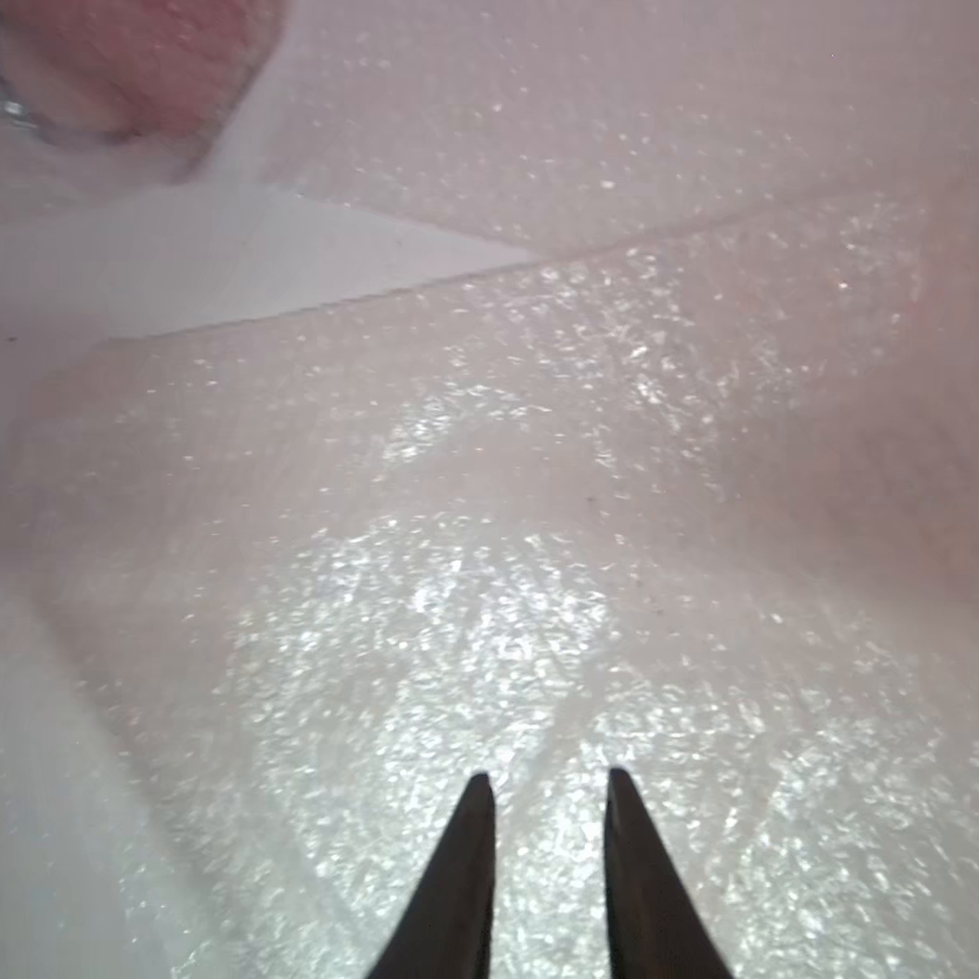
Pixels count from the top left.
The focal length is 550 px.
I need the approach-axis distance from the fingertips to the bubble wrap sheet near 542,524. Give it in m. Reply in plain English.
Projected onto the approach axis, the distance from the fingertips to the bubble wrap sheet near 542,524 comes to 0.118 metres.

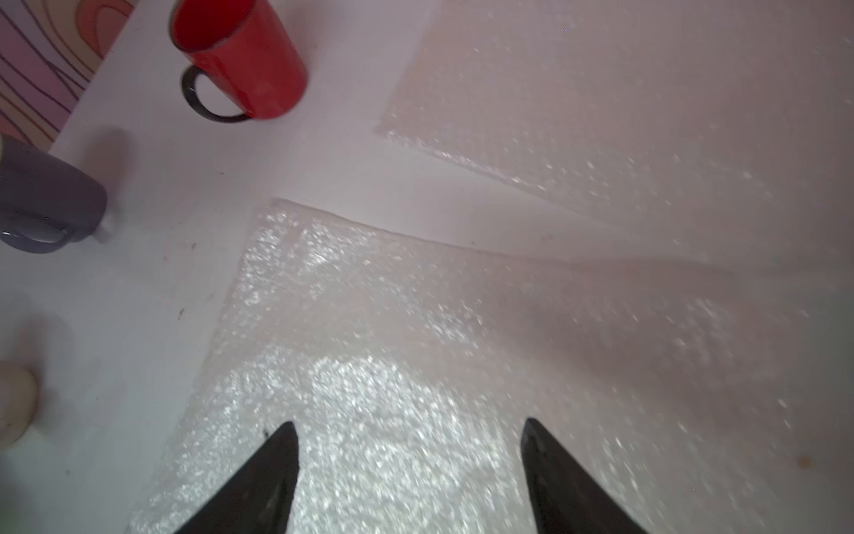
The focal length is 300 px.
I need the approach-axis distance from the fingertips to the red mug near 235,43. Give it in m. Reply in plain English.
Projected onto the approach axis, the distance from the fingertips to the red mug near 235,43 comes to 0.243 metres.

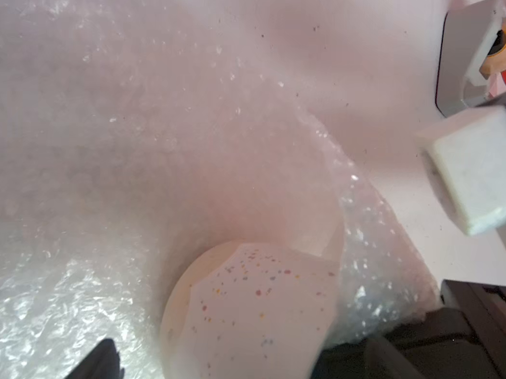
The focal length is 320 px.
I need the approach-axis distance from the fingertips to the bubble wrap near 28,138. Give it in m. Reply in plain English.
Projected onto the approach axis, the distance from the fingertips to the bubble wrap near 28,138 comes to 0.071 metres.

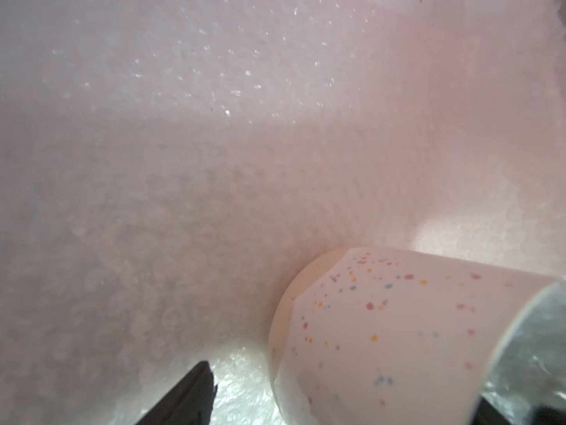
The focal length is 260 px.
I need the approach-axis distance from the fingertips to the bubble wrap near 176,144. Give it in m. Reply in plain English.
Projected onto the approach axis, the distance from the fingertips to the bubble wrap near 176,144 comes to 0.042 metres.

